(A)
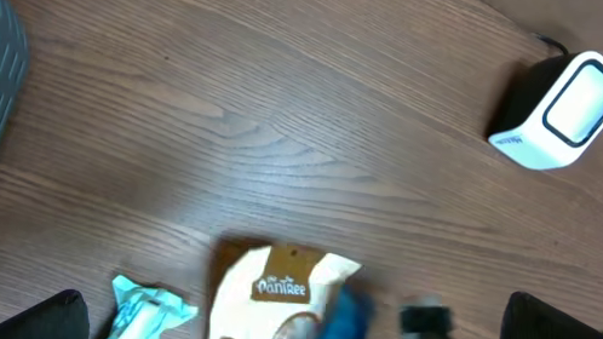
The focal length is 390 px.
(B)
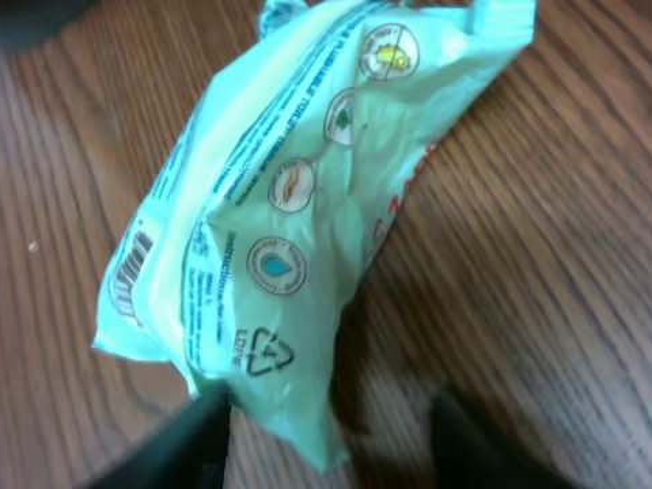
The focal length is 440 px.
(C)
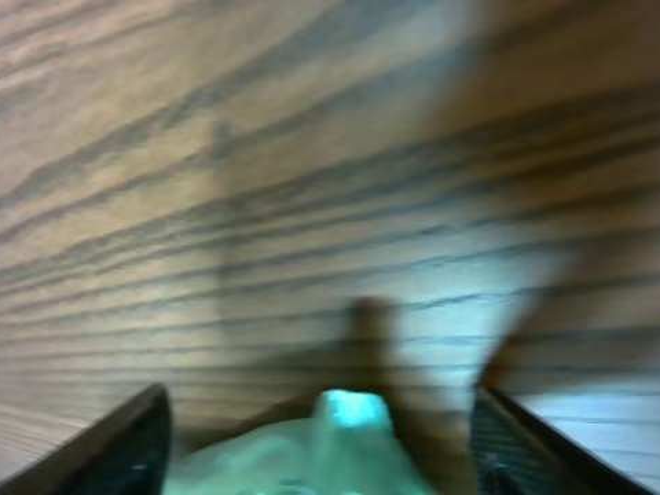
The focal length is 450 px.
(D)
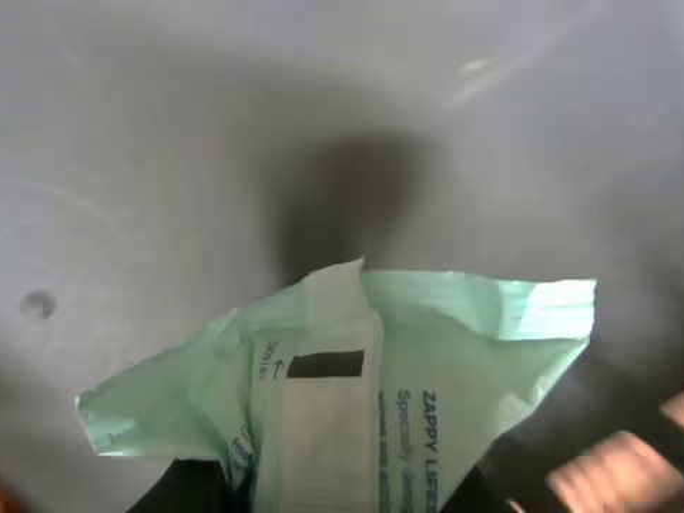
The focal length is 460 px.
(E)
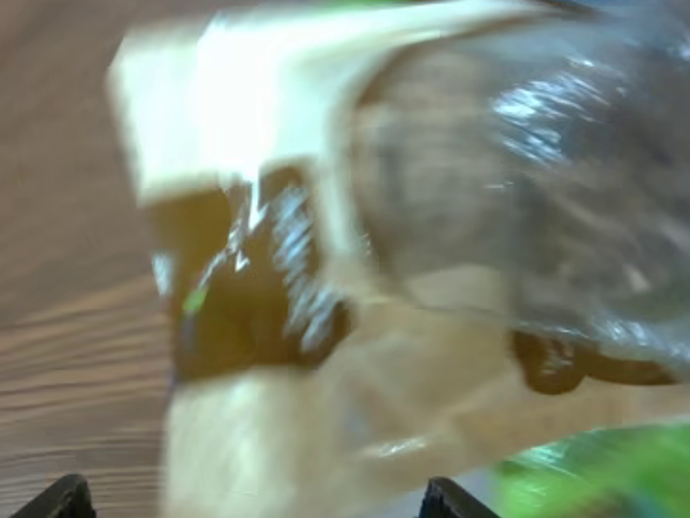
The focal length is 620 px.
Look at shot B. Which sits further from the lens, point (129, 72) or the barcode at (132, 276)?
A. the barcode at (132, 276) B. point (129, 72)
B. point (129, 72)
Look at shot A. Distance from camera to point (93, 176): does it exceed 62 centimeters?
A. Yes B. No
B. No
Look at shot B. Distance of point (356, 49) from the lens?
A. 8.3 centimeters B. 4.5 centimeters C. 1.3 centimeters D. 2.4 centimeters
A. 8.3 centimeters
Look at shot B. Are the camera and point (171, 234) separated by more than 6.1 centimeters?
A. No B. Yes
B. Yes
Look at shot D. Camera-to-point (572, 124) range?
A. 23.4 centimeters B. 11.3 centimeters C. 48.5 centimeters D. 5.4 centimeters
B. 11.3 centimeters
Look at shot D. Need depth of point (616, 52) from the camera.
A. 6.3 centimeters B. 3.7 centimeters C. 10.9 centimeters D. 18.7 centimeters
C. 10.9 centimeters
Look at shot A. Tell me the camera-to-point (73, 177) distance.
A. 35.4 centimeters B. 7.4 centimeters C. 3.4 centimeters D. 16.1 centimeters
A. 35.4 centimeters
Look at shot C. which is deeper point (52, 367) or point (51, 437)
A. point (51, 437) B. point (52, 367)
A. point (51, 437)
